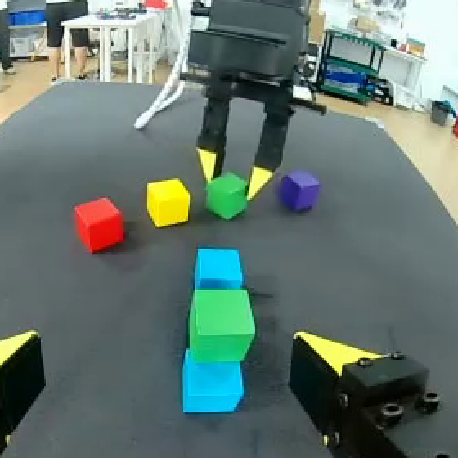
Jaw opening for the green cube at (221,311)?
Answer: About 0.032 m
Of the blue cube at (218,270) and the green cube at (221,311), which lies nearer to the camera?
Answer: The green cube
Find the depth of the red cube at (100,228).
Answer: About 0.275 m
